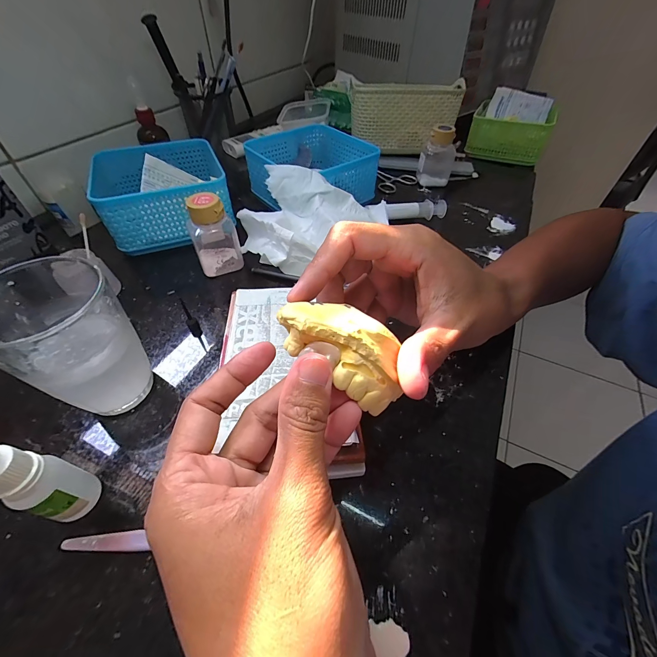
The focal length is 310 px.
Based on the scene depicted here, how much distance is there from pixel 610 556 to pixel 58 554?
415mm

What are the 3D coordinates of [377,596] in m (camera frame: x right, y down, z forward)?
(0.025, 0.136, 0.155)

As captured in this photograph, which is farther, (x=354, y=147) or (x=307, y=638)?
(x=354, y=147)

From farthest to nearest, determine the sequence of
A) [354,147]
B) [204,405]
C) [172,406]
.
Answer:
1. [354,147]
2. [172,406]
3. [204,405]

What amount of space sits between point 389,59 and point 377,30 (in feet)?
0.21

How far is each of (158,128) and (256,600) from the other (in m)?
0.57

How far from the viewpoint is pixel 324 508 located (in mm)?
99

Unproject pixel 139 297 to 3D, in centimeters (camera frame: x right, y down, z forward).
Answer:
(-18.1, -3.0, 29.3)

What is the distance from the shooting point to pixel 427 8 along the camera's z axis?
58.8cm

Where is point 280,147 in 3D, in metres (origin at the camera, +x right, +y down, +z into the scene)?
(-0.066, -0.248, 0.419)

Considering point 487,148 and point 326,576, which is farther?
point 487,148

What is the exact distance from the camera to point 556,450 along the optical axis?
57.7 centimetres

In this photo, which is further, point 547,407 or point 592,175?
point 592,175

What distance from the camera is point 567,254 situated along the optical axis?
257 mm

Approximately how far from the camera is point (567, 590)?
0.947 ft

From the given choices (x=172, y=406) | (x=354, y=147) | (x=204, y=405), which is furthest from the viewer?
(x=354, y=147)

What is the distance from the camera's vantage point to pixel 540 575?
0.32 m

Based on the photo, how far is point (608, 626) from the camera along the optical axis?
24.4 cm

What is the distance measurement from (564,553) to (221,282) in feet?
1.46

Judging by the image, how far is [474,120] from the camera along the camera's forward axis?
52.6 cm

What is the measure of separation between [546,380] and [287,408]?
0.66m

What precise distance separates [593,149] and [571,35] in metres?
0.43

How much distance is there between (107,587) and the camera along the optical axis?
0.15 metres
